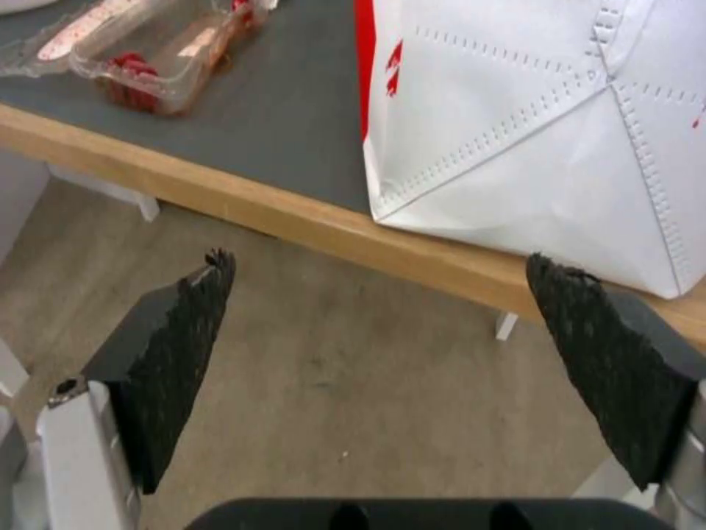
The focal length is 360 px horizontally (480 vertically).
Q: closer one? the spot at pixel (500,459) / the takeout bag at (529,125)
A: the takeout bag at (529,125)
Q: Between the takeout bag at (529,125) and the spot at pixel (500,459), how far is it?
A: about 104.4cm
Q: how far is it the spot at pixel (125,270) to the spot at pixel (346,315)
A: about 81.7cm
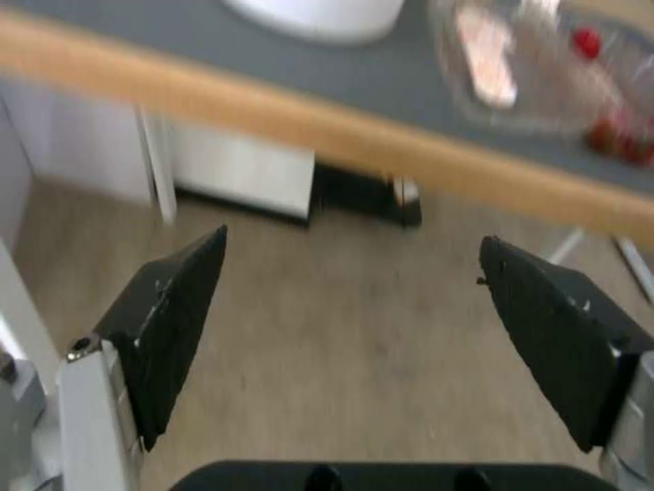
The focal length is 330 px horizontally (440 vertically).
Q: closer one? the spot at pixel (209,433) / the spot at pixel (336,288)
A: the spot at pixel (209,433)
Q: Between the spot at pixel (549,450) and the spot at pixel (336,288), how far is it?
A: about 79.1cm
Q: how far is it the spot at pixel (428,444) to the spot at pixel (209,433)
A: about 63.7cm
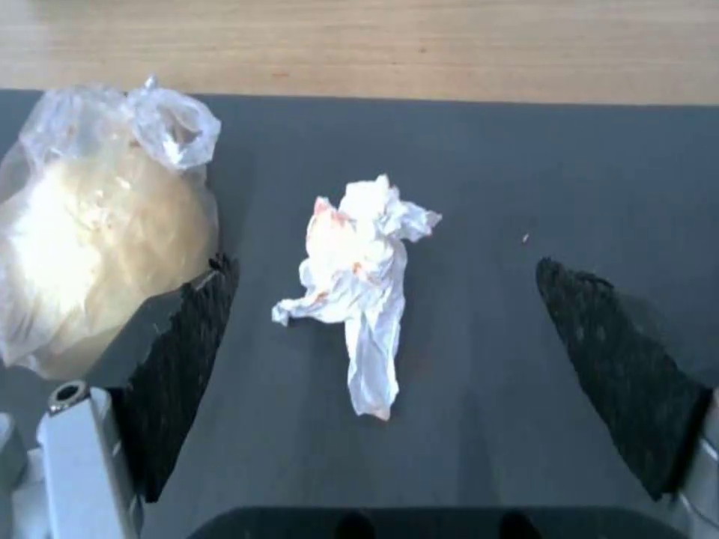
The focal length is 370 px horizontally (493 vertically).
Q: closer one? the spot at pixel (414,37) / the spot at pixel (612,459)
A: the spot at pixel (612,459)
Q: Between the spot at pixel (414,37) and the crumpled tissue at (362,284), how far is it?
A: about 19.5cm
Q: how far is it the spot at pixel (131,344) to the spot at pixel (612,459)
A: about 16.5cm
